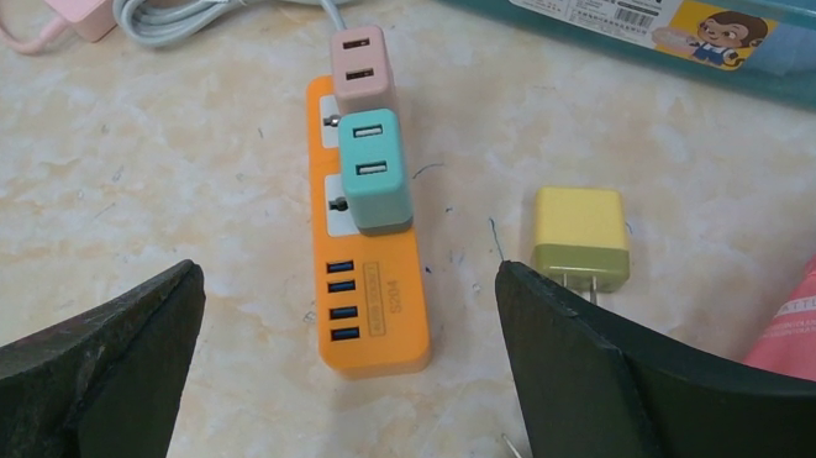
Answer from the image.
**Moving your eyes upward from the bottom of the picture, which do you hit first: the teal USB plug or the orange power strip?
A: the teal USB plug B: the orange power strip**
B

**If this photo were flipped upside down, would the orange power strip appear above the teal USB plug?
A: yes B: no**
A

